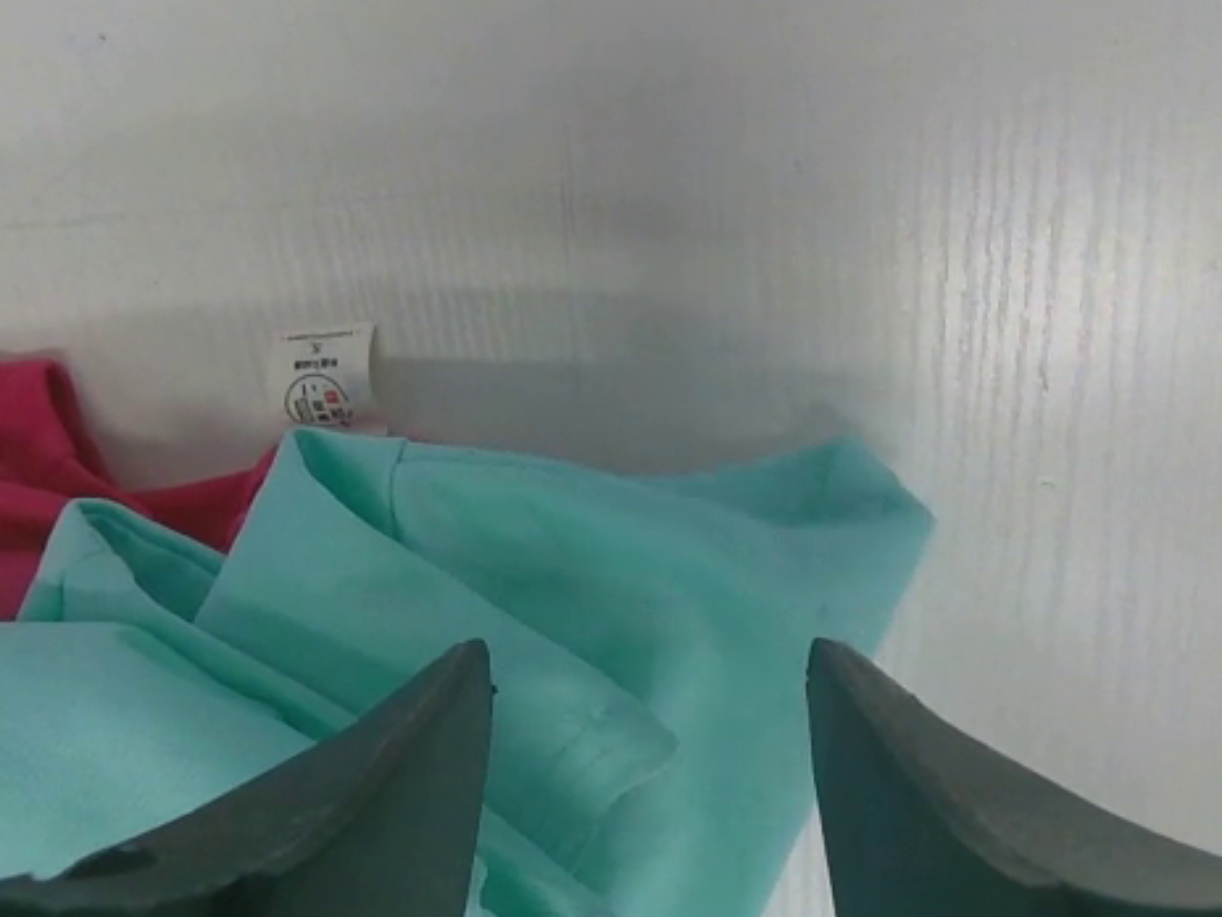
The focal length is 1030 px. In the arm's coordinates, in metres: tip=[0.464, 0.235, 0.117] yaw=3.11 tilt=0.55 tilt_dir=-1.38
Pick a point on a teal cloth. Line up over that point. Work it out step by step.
Teal cloth: pixel (649, 610)
Where the gripper would land: (684, 548)
Offset right in the picture ≈ -0.007 m
Offset up in the picture ≈ -0.013 m
Picture right, in the arm's axes = (cos(yaw), sin(yaw)) = (cos(3.11), sin(3.11)) = (-1.000, 0.032)
Picture up, in the arm's axes = (-sin(yaw), cos(yaw)) = (-0.032, -1.000)
Move = offset right × picture right + offset up × picture up = -0.007 × (-1.000, 0.032) + (-0.013) × (-0.032, -1.000) = (0.007, 0.013) m
Target = tip + move = (0.464, 0.235) + (0.007, 0.013) = (0.471, 0.248) m
Length of the move = √(0.007² + 0.013²) = 0.015 m
Lined up to begin with (within 0.02 m)? 0.015 < 0.02, so yes
